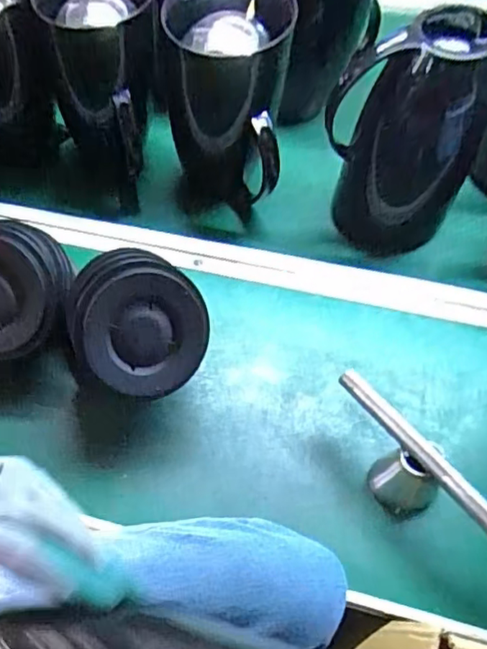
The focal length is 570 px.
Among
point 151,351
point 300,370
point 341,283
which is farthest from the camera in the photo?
point 341,283

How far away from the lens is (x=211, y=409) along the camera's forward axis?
597 millimetres

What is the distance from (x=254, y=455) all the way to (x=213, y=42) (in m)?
0.430

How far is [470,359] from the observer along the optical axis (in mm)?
663

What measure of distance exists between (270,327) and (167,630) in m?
0.453

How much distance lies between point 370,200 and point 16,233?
40.2 cm

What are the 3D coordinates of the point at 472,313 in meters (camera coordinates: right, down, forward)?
(0.241, 0.005, 0.706)

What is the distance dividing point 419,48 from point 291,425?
36.0 centimetres

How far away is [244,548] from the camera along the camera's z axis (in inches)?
15.08

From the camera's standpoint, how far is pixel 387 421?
1.740 ft

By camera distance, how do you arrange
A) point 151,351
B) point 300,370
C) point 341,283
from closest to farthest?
point 151,351, point 300,370, point 341,283

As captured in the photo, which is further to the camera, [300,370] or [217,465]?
[300,370]

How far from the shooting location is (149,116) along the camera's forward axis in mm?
770

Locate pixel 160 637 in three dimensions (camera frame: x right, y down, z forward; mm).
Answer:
(-38, 148, 239)

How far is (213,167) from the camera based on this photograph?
793mm

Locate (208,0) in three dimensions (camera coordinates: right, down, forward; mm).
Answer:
(-50, -308, 695)

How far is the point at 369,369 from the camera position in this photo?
0.644 m

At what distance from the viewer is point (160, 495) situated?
53.0 centimetres

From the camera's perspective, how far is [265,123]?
68.2 cm

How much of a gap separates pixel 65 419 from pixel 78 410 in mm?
17

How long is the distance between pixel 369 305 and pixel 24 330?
385mm

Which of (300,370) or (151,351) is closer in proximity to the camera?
(151,351)
